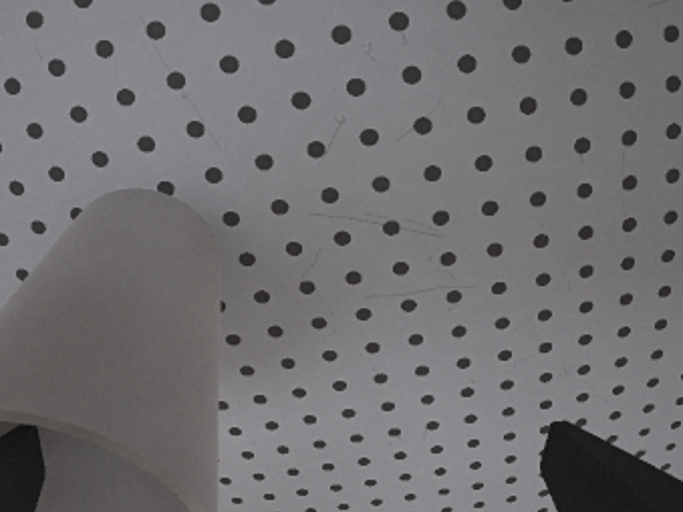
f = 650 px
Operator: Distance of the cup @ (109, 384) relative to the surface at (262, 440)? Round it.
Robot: about 0.14 metres
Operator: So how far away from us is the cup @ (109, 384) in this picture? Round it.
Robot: about 0.11 metres
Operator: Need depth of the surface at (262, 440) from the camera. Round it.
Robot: about 0.24 metres
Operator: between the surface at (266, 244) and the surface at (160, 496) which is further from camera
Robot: the surface at (266, 244)
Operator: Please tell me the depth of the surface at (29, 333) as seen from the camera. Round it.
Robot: about 0.12 metres
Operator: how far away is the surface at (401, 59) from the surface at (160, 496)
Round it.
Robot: about 0.13 metres
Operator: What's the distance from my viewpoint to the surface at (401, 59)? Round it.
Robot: about 0.16 metres
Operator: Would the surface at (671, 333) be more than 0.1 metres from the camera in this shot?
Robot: yes
